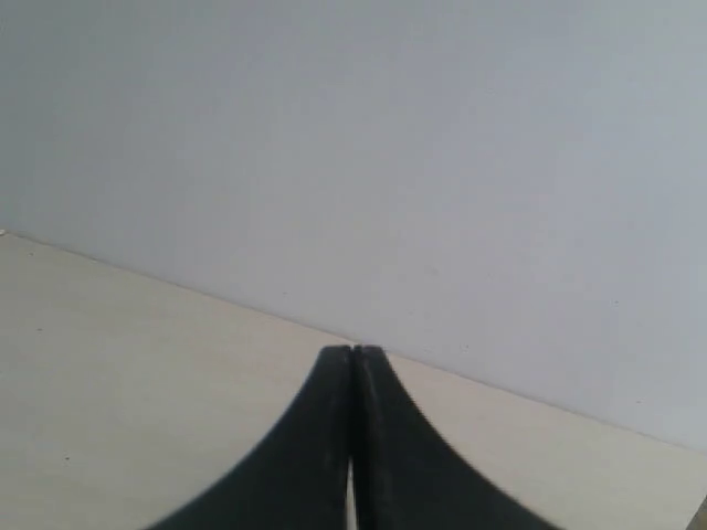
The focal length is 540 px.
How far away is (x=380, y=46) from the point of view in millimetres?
587

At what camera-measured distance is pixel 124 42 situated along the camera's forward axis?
0.61 metres

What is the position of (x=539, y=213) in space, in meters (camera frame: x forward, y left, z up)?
(0.643, -0.222, 0.032)

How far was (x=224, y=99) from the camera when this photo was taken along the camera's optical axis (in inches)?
24.48

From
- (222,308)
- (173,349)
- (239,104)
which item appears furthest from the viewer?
(222,308)

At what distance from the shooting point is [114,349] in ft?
1.76

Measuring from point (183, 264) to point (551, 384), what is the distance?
506mm

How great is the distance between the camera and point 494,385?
2.374 feet

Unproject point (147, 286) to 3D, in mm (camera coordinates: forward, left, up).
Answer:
(679, 254, -57)

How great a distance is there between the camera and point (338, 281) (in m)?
0.69

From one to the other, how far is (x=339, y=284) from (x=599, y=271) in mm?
317

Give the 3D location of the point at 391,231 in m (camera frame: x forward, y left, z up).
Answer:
(0.663, -0.049, 0.011)

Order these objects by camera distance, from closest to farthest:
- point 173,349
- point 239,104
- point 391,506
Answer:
1. point 391,506
2. point 173,349
3. point 239,104

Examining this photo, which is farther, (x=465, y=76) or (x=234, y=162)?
(x=234, y=162)

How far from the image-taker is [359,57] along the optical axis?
593 mm

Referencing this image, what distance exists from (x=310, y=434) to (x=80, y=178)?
68.2 centimetres

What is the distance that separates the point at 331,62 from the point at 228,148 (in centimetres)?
15.8

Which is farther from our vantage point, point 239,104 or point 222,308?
point 222,308

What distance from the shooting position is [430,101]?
1.984 feet

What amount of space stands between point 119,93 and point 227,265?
23.6 centimetres

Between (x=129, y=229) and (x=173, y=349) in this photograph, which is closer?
(x=173, y=349)

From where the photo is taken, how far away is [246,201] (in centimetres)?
66.3

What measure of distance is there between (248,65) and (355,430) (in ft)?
1.86
